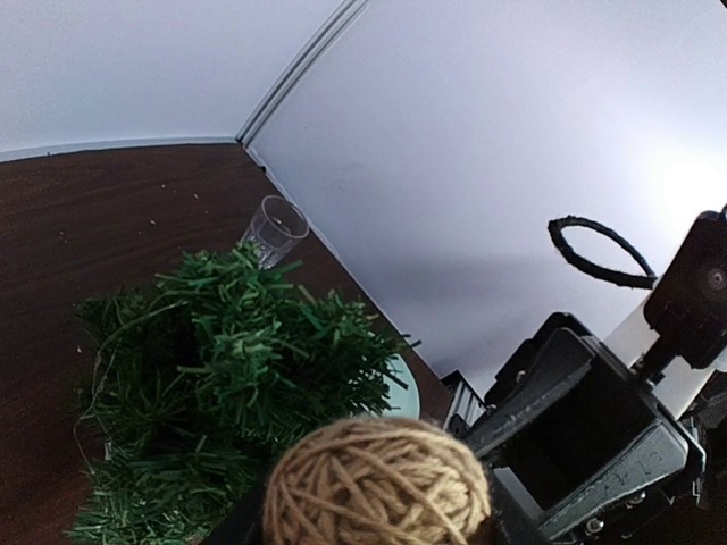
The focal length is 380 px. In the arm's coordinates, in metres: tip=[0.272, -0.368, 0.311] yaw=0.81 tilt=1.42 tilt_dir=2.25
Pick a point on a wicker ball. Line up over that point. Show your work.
Wicker ball: pixel (365, 481)
Where the gripper would land: below the picture
Offset right in the picture ≈ -0.024 m
Offset up in the picture ≈ -0.016 m (as if seen from straight overhead; perspective puts the point's pixel above the landing spot)
Picture right, in the arm's axes = (cos(yaw), sin(yaw)) = (cos(0.81), sin(0.81)) = (0.689, 0.724)
Picture up, in the arm's axes = (-sin(yaw), cos(yaw)) = (-0.724, 0.689)
Move = offset right * picture right + offset up * picture up = -0.024 * (0.689, 0.724) + (-0.016) * (-0.724, 0.689) = (-0.005, -0.028) m
Target = tip + move = (0.272, -0.368) + (-0.005, -0.028) = (0.267, -0.396) m
Length of the move = sqrt((-0.005)^2 + (-0.028)^2) = 0.028 m
Lined up before moving (within 0.02 m)? 0.028 >= 0.02, so no
